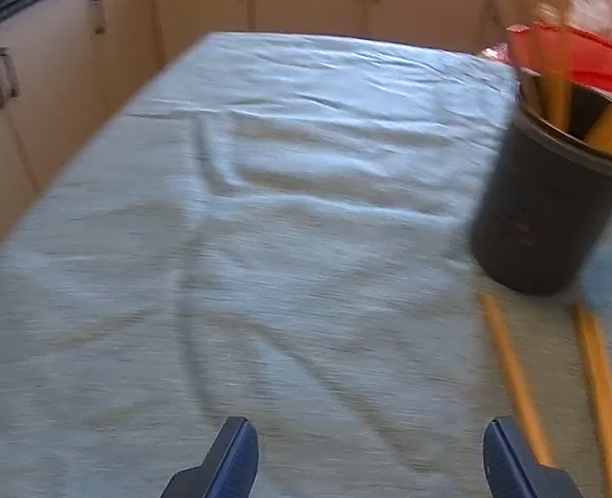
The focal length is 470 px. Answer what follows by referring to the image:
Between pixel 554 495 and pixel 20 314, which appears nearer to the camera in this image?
pixel 554 495

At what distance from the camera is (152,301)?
235 mm

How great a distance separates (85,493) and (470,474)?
163mm

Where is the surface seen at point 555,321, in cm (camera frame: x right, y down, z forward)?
(13.4, 3.7, 22.4)

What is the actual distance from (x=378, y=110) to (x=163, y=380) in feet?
0.937

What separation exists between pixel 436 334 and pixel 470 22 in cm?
134.3

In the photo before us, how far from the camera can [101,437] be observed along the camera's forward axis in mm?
179

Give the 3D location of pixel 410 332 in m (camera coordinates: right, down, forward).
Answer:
(0.051, 0.040, 0.220)

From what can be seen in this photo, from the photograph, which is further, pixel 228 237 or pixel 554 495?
pixel 228 237

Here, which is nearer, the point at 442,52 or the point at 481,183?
the point at 481,183

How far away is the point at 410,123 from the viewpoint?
0.370 metres

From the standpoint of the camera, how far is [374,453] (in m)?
0.176

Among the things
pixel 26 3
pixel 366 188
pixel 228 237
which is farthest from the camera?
pixel 26 3

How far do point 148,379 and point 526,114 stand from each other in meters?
0.210

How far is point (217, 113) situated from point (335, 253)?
0.192 meters

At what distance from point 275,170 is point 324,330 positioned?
13.7 centimetres

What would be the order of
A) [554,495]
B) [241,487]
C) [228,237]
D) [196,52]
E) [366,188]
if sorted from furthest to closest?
[196,52] → [366,188] → [228,237] → [241,487] → [554,495]

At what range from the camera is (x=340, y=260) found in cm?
25.6

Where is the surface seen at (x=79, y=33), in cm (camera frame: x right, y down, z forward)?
(-62.7, -59.4, 106.6)

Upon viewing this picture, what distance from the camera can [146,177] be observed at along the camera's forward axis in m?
0.314

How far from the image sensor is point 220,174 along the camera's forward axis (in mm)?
314

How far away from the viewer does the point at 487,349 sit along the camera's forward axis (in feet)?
0.695

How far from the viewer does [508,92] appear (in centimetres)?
43.4
